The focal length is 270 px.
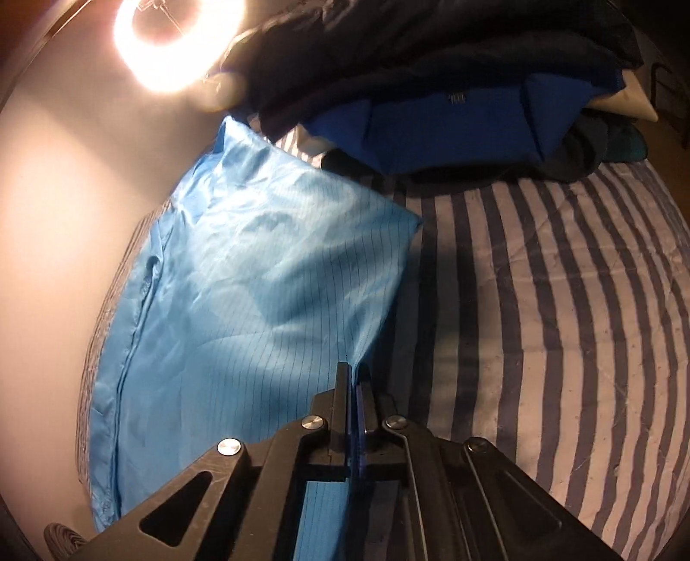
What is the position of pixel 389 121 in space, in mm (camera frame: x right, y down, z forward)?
(28, -116, 146)

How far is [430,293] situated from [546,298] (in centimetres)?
6.4

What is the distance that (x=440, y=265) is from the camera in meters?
0.140

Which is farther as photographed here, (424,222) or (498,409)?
(424,222)

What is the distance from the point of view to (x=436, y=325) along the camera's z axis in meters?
0.127

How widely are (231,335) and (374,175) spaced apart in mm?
162

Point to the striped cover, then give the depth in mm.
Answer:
(561, 301), 102 mm

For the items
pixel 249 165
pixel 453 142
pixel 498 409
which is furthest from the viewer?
pixel 249 165

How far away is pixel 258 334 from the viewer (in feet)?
0.534

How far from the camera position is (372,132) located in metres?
0.154

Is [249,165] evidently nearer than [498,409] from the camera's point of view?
No

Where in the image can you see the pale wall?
(51, 215)

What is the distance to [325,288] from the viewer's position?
157 millimetres

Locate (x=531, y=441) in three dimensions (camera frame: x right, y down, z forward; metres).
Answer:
(0.083, 0.065, 0.083)

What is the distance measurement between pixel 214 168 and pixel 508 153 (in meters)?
0.409

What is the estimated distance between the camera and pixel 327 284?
6.19 inches

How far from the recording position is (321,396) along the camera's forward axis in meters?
0.099

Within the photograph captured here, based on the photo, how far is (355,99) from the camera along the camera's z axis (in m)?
0.142

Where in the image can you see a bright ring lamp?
[171, 38]

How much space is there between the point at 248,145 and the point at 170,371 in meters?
0.302
